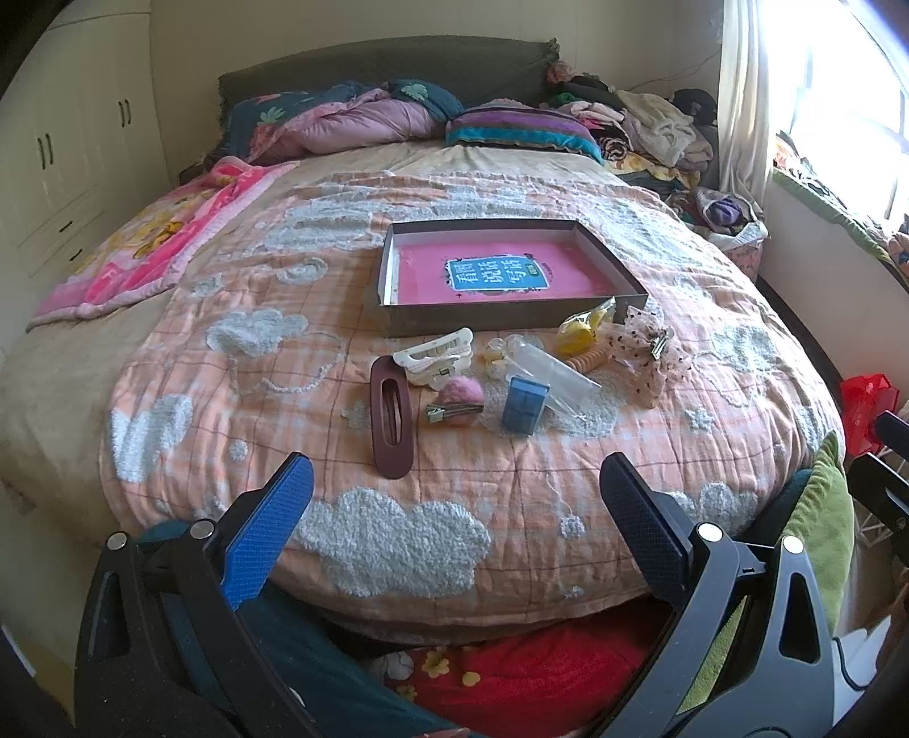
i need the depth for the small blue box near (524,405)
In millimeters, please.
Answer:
269
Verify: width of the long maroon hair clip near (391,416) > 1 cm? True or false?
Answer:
true
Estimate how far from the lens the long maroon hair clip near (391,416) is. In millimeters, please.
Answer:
280
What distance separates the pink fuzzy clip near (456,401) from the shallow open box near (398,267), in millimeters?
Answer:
258
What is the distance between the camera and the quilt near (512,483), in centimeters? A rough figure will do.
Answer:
25
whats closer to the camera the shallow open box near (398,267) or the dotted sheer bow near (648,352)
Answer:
dotted sheer bow
